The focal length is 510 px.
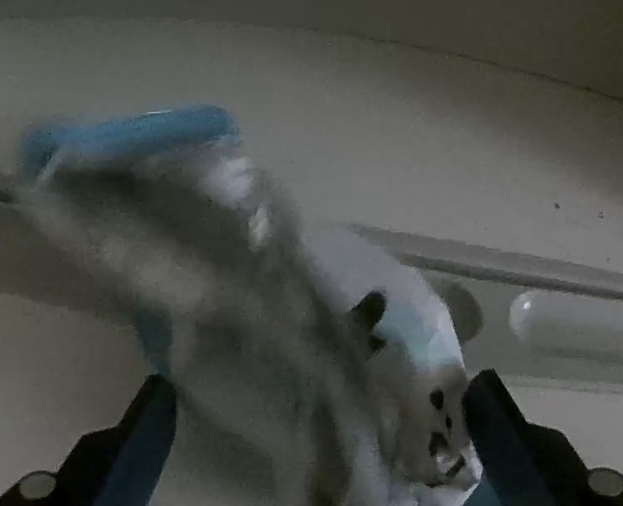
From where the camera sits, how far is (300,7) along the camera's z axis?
25.9 cm

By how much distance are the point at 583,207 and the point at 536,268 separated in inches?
2.09

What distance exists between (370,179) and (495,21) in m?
0.130

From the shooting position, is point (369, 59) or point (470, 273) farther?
point (369, 59)

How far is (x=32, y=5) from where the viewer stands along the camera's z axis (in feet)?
0.866

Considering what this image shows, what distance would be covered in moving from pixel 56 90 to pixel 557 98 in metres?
0.283

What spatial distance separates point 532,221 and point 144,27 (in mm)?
240

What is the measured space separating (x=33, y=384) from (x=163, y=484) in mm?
54

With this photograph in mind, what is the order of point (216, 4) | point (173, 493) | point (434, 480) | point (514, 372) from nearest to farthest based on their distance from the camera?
point (434, 480), point (173, 493), point (514, 372), point (216, 4)

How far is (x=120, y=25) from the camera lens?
0.901 ft

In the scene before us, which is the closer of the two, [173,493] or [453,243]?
[173,493]

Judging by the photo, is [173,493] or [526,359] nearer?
[173,493]

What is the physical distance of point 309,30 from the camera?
10.70 inches

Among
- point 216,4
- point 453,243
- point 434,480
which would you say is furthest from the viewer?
point 216,4

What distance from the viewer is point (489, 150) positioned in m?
0.229

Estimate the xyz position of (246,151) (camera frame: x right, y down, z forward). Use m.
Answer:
(-0.028, -0.043, 0.214)

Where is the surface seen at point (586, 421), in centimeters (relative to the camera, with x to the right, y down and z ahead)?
(9.2, 5.6, 14.6)

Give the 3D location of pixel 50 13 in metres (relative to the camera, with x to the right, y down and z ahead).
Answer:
(-0.166, -0.153, 0.269)

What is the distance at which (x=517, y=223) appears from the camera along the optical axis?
0.659 ft

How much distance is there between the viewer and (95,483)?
72 mm

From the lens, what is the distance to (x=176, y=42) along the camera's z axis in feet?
0.877

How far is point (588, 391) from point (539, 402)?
2.1 centimetres

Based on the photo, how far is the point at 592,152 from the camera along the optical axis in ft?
0.788
